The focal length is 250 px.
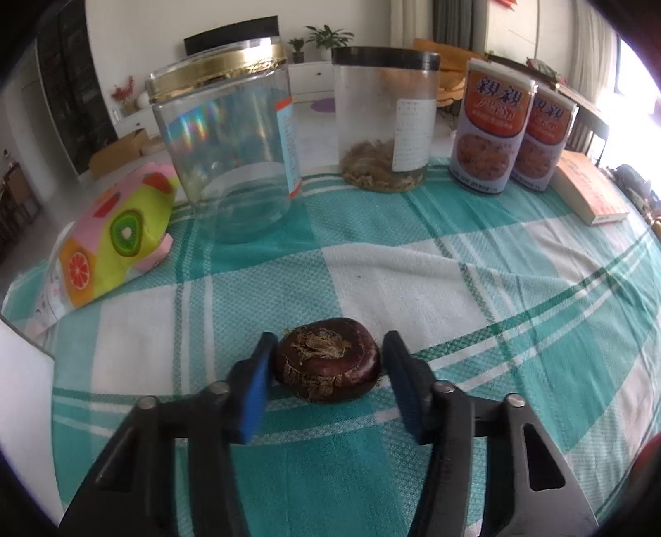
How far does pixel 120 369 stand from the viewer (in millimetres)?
112

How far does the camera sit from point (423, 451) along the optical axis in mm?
88

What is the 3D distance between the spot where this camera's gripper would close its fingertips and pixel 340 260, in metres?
0.049

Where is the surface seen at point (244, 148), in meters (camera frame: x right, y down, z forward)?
(-0.048, -0.073, 0.130)

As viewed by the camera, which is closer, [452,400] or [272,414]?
[452,400]

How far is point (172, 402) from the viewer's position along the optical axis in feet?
0.227

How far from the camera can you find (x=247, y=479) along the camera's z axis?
0.273 ft

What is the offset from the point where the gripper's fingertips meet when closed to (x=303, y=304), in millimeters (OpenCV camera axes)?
(-13, -18, 7)

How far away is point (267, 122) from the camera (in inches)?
5.00

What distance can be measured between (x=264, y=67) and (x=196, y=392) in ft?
0.582

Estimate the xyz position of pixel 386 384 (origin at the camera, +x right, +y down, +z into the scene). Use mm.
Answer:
(28, 52, 110)

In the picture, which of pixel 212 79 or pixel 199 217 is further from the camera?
pixel 199 217

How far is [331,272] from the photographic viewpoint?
14.9 centimetres

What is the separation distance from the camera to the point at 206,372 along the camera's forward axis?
4.54 inches

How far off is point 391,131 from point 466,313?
0.443ft

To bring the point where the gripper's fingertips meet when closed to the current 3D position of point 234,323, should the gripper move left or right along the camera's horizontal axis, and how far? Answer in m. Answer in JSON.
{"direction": "left", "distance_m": 0.051}

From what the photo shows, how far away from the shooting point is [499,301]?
0.429 feet

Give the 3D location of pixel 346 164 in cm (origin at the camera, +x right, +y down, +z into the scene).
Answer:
(1.6, -9.3, 20.4)

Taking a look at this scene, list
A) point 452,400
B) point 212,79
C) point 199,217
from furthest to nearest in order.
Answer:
point 199,217 > point 212,79 > point 452,400

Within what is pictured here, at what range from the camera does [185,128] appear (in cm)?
11.2

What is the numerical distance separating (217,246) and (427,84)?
191 millimetres

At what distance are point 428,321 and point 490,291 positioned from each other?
0.051 m

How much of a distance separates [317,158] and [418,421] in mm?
237

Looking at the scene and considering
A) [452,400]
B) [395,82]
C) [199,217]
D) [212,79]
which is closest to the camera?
[452,400]

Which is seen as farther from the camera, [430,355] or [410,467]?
[430,355]

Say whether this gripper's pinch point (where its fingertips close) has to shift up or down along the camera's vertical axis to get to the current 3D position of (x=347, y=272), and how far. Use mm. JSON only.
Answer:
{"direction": "up", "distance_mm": 36}

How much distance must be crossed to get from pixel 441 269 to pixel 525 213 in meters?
0.132
